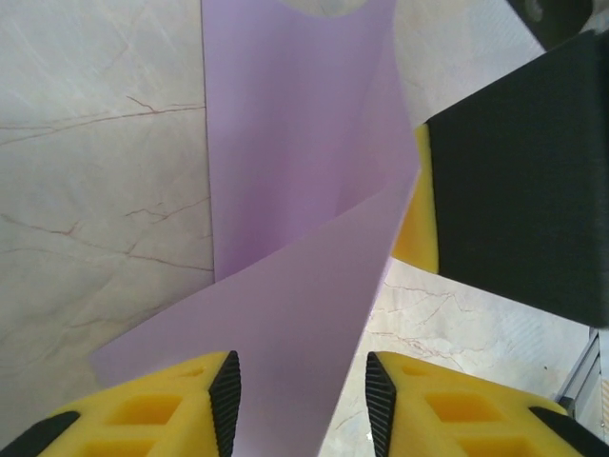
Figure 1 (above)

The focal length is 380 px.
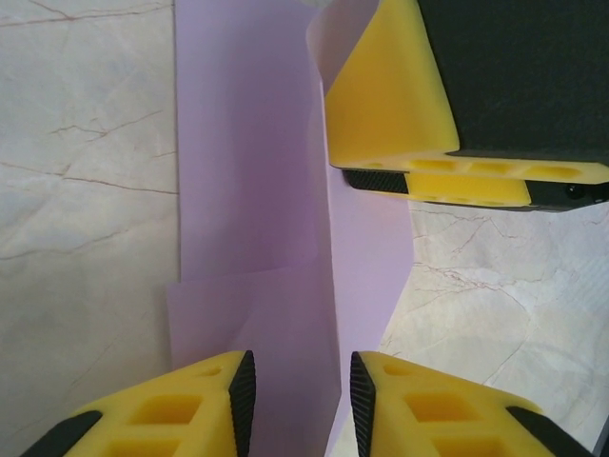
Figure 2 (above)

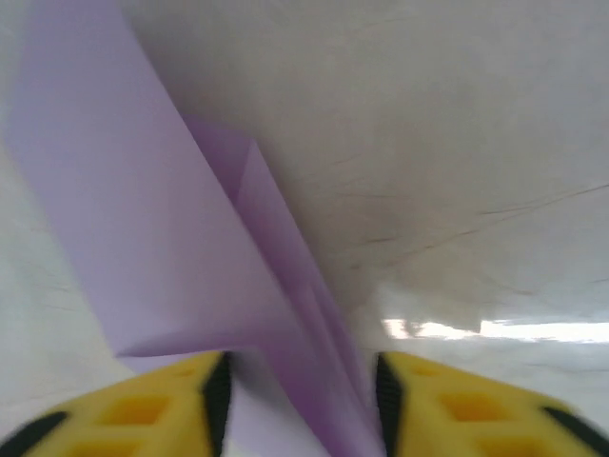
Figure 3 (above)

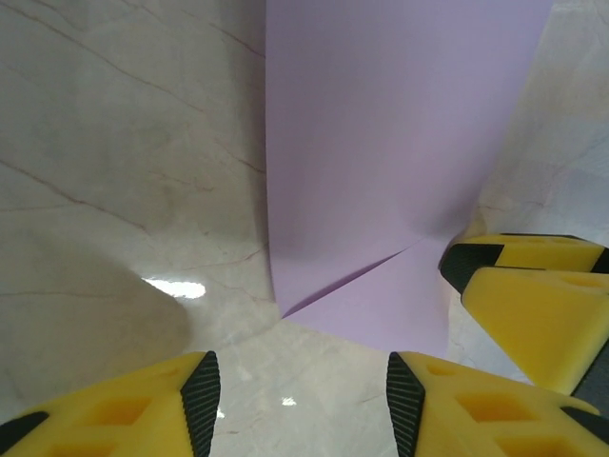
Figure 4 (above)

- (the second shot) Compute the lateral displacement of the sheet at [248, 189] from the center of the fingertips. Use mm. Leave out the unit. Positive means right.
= -16
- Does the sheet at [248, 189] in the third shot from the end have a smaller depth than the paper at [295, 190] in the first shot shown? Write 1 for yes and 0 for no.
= 1
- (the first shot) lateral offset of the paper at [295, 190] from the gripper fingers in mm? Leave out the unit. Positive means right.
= -2
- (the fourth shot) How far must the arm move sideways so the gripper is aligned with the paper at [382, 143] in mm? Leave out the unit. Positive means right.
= +24
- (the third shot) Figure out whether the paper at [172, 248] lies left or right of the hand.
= left
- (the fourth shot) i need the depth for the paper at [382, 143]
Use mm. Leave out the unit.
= 109
